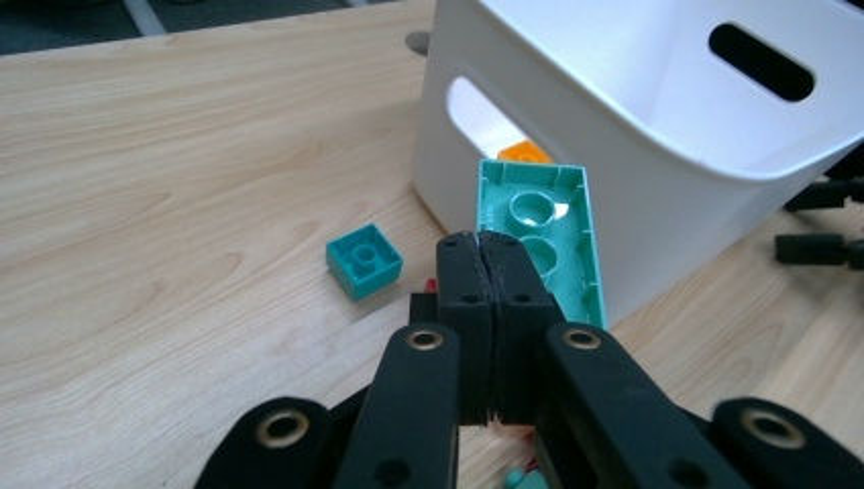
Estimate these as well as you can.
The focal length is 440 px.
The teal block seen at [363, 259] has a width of 3.5 cm.
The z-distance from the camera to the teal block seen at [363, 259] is 25.5 cm.
